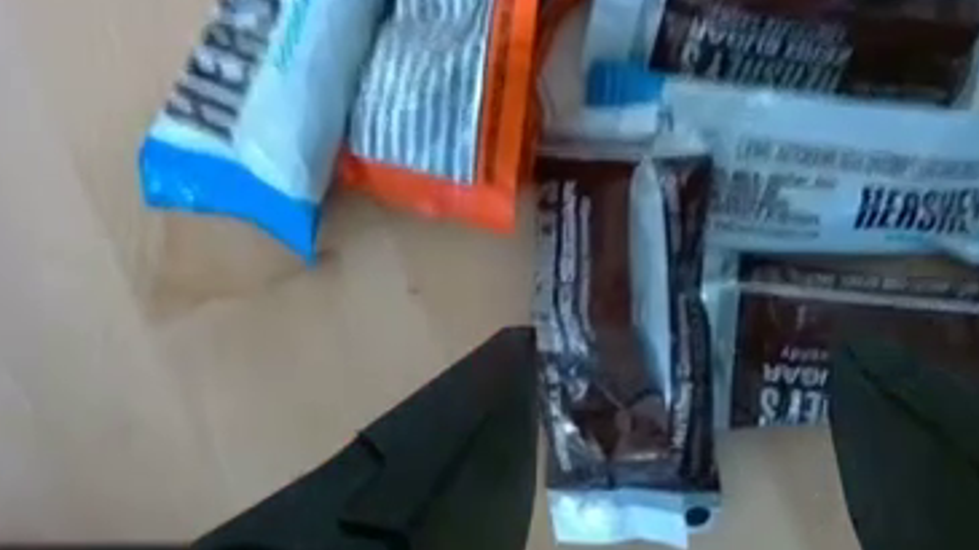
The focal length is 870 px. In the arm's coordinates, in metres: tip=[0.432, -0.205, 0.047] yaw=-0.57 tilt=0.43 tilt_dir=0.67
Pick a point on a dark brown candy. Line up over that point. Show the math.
Dark brown candy: pixel (620, 339)
Spot straight below the gripper: (644, 344)
Offset right in the picture ≈ -0.003 m
Offset up in the picture ≈ 0.001 m
Picture right, in the arm's axes = (cos(yaw), sin(yaw)) = (cos(-0.57), sin(-0.57)) = (0.842, -0.540)
Picture up, in the arm's axes = (-sin(yaw), cos(yaw)) = (0.540, 0.842)
Move = offset right · picture right + offset up · picture up = -0.003 · (0.842, -0.540) + 0.001 · (0.540, 0.842) = (-0.002, 0.002) m
New position = tip + move = (0.432, -0.205) + (-0.002, 0.002) = (0.430, -0.203) m
Length of the move = √((-0.002)² + 0.002²) = 0.003 m
Already lined up (within 0.02 m)? 0.003 < 0.02, so yes
